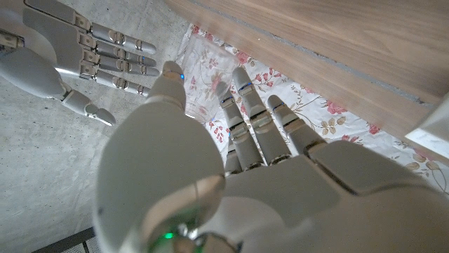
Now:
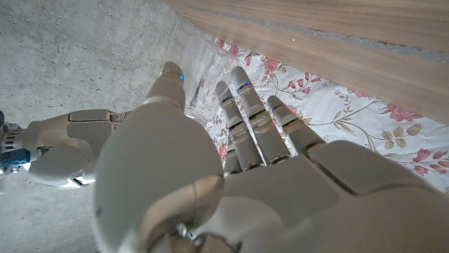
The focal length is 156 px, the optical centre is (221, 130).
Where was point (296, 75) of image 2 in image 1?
[262, 69]
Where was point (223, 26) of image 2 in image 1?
[198, 14]
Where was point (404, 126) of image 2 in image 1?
[335, 118]
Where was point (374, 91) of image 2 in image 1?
[318, 89]
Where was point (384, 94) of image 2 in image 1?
[324, 92]
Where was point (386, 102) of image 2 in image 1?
[326, 98]
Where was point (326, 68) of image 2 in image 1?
[284, 66]
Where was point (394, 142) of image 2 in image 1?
[328, 129]
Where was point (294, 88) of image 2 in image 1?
[260, 81]
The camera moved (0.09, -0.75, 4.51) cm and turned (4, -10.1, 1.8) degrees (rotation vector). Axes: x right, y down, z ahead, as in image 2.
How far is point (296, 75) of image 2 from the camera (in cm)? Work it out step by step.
Same point in image 1: (262, 69)
Lens distortion: small, but non-square pixels can throw off triangulation
Depth ≈ 51.6 cm
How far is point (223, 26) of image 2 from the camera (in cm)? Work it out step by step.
Same point in image 1: (198, 14)
Lens distortion: small, but non-square pixels can throw off triangulation
Depth ≈ 49.4 cm
